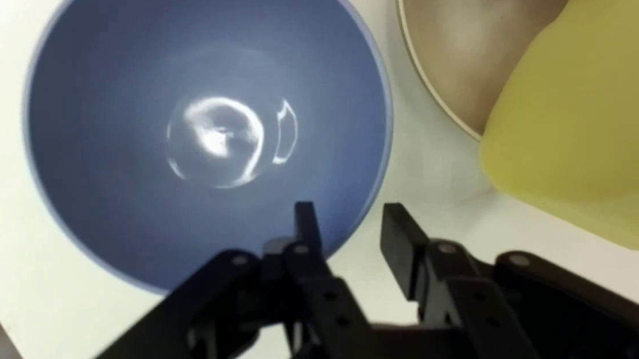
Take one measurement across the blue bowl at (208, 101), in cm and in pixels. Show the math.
True size ≈ 15.0 cm
Opposite edges: (25, 133), (391, 133)
Apparent size = 391 - 25 = 366 px
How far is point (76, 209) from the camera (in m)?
0.19
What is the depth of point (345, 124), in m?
0.21
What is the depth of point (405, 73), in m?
0.26
